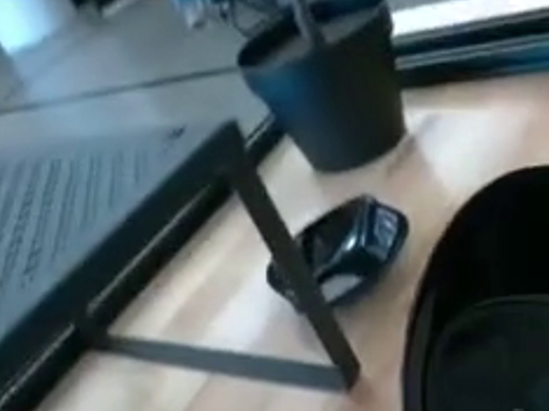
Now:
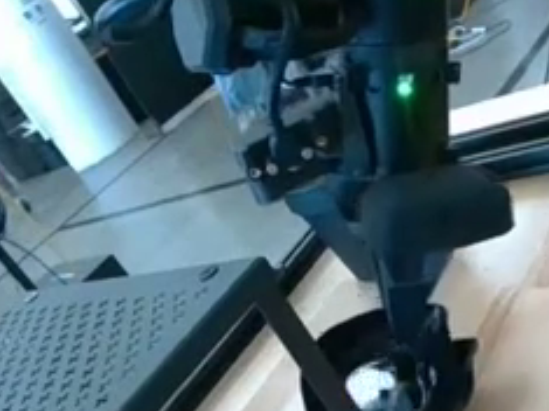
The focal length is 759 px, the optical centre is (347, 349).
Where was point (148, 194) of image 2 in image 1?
[86, 84]
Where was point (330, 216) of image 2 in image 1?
[293, 98]
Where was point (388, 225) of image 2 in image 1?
moved
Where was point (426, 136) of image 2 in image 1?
moved
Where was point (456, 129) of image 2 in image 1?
[424, 25]
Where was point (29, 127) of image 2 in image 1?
out of view
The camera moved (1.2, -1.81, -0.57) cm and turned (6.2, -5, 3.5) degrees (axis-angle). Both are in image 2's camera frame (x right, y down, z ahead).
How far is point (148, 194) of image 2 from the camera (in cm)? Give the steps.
Match in image 1: (86, 84)
Lens distortion: small
Corrected for the turn = (86, 84) rotated by (-6.2, 5, -3.5) degrees = (152, 192)
Shift in x = 152 - 148 = 4 px, too small to triangulate
Depth ≈ 464.4 cm
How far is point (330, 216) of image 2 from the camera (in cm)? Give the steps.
Match in image 1: (293, 98)
Lens distortion: small
Corrected for the turn = (293, 98) rotated by (-6.2, 5, -3.5) degrees = (348, 189)
Shift in y = 189 - 216 = -27 px
Pixels from centre = 189 - 349 = -160 px
Depth = (focal length * move down - pixels from centre * move ahead) / shift = (759 * (-1.81) - (-160) * (-0.57)) / (-27) = (-1373.79 - 91.2) / (-27) = -1464.99 / (-27) = 54.3 cm
